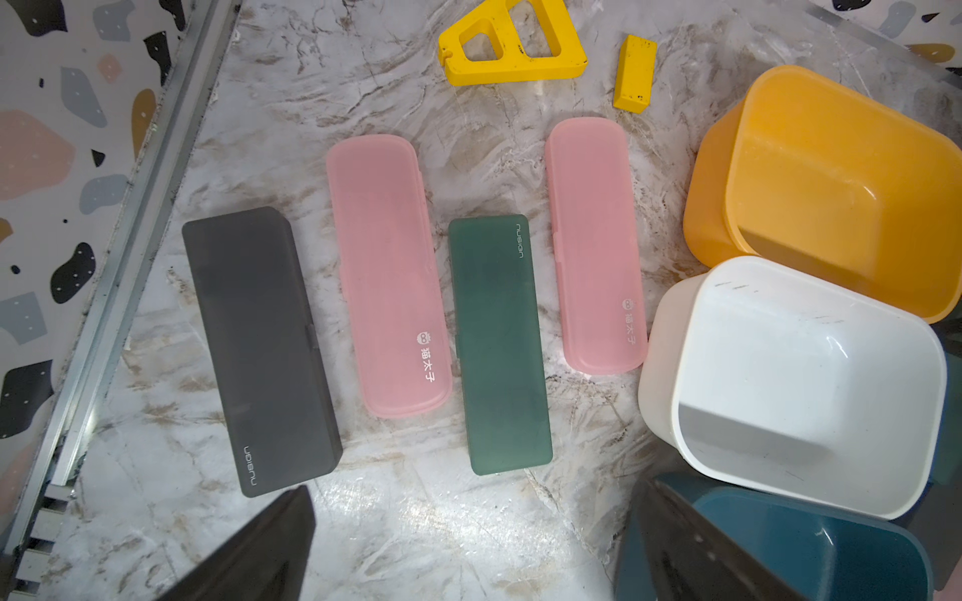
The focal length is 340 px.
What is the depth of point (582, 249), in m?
0.301
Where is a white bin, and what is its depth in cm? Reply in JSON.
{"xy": [793, 382], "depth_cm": 33.6}
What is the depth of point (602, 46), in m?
0.330
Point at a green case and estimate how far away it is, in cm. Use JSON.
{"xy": [492, 272], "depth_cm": 28.0}
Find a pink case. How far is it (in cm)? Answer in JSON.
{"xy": [389, 268], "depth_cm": 27.5}
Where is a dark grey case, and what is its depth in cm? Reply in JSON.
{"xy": [242, 253], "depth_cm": 25.1}
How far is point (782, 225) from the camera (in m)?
0.344
